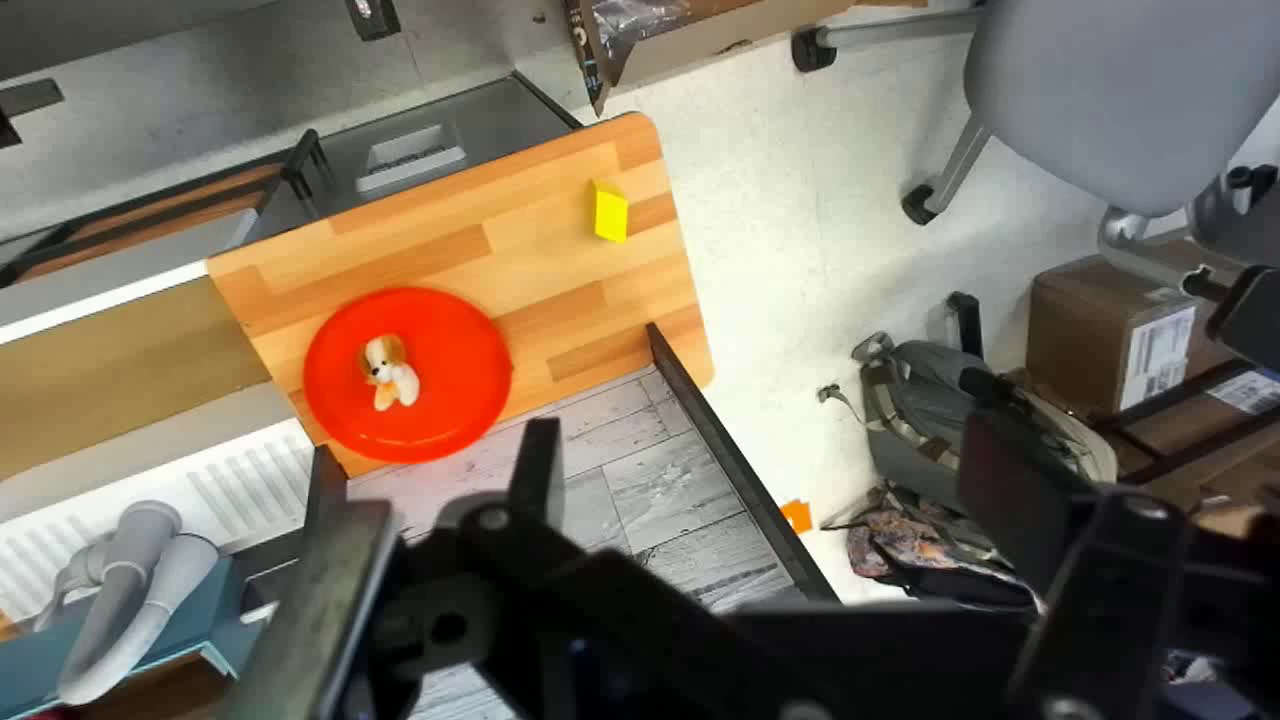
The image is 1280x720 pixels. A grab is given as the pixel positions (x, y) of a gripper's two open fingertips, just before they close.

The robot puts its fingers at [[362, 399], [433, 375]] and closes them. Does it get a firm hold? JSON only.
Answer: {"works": true}

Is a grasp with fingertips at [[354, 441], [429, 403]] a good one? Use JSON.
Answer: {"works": false, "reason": "misses"}

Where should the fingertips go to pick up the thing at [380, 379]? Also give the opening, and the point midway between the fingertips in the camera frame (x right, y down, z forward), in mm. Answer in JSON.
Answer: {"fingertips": [[352, 363], [430, 377]], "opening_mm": 66, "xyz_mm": [-218, 8, 643]}

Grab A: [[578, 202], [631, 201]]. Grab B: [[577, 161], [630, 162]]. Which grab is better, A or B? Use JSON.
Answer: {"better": "A", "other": "misses"}

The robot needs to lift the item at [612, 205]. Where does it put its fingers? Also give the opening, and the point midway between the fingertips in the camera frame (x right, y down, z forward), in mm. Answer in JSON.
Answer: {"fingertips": [[579, 209], [630, 207]], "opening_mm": 45, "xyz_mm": [-31, -135, 640]}

